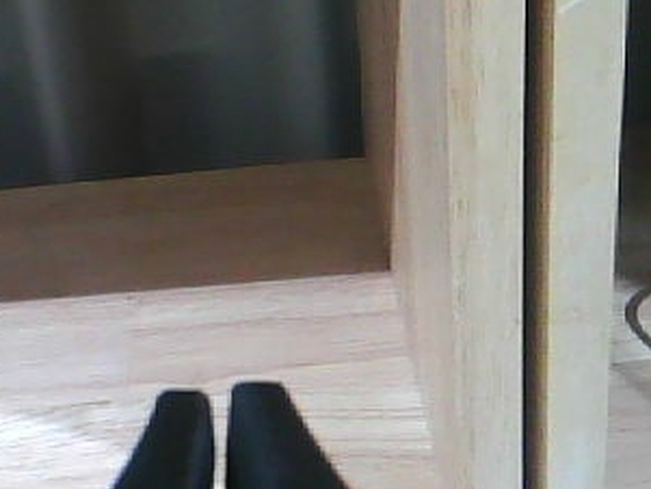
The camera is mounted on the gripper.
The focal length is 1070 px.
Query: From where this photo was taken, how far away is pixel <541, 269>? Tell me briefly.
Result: The z-distance from the camera to pixel <541, 269> is 27.6 cm.
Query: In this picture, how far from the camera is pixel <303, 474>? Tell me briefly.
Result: The camera depth at pixel <303, 474> is 9.0 cm.
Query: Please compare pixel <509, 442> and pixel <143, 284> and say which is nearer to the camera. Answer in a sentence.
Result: Weighing pixel <509, 442> against pixel <143, 284> for camera distance, the nearer is pixel <509, 442>.
